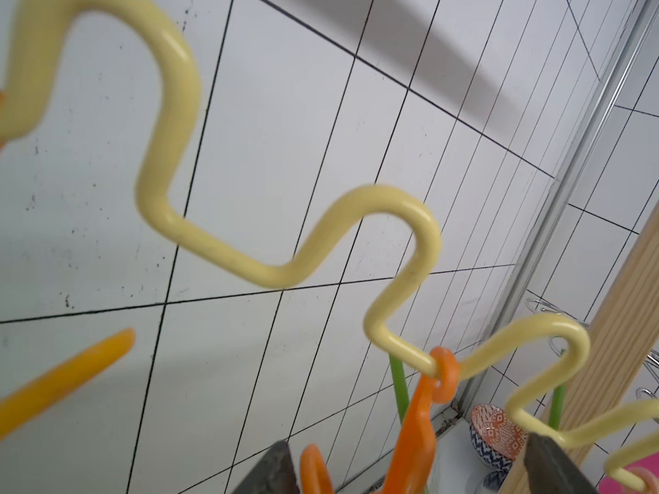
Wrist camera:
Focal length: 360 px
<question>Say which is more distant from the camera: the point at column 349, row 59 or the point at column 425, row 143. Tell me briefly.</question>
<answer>It's the point at column 425, row 143.</answer>
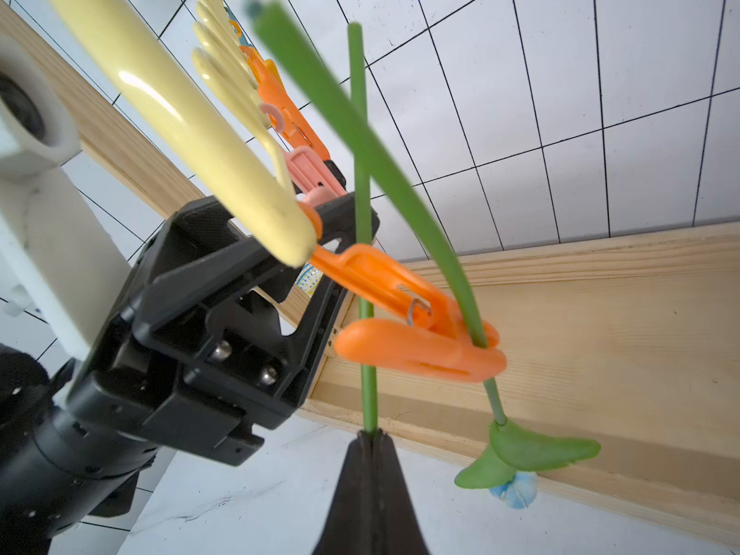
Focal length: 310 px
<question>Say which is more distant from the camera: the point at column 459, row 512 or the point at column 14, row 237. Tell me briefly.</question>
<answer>It's the point at column 459, row 512.</answer>
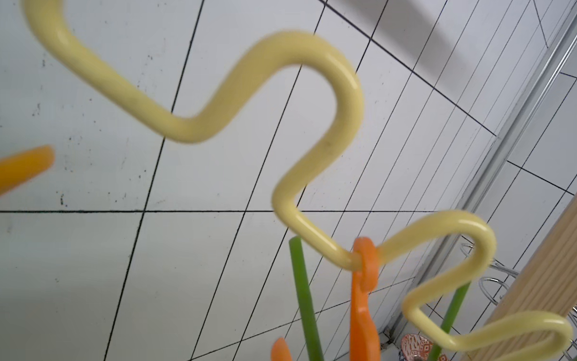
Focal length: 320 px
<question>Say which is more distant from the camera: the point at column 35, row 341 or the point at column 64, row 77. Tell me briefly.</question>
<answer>It's the point at column 35, row 341.</answer>
